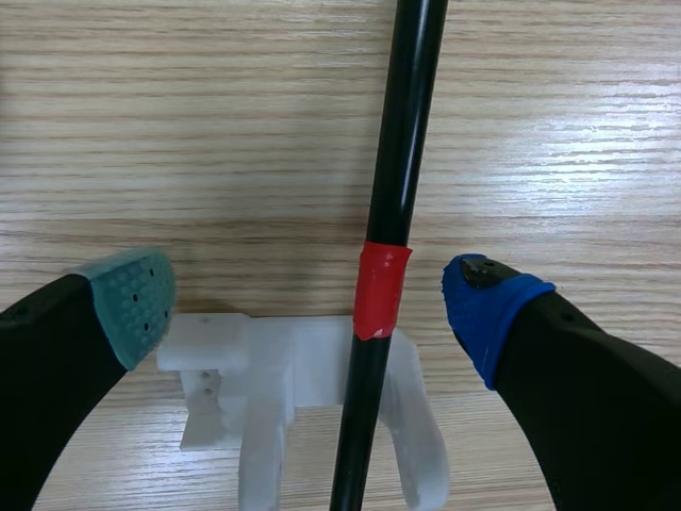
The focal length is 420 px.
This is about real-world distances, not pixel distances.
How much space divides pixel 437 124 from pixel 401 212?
3.8 centimetres

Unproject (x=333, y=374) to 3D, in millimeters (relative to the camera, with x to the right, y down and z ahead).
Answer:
(-5, 43, 150)

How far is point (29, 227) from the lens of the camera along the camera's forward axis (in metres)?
0.136

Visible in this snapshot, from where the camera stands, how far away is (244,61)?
0.119m

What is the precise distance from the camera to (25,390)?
76 millimetres

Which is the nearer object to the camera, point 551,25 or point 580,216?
point 551,25

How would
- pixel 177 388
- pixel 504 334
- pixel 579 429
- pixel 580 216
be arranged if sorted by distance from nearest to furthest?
pixel 579 429
pixel 504 334
pixel 580 216
pixel 177 388

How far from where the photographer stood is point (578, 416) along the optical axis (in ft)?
0.248

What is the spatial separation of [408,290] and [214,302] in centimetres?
7.3

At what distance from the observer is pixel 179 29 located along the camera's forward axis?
0.114 m

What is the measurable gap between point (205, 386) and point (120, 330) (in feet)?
0.207

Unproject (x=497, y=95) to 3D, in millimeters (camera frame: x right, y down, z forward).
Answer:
(47, -49, 129)

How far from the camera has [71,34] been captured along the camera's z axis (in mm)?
112

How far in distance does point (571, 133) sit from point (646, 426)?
0.104m

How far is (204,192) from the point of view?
5.34 inches

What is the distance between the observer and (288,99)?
125 mm

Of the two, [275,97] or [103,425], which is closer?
[275,97]
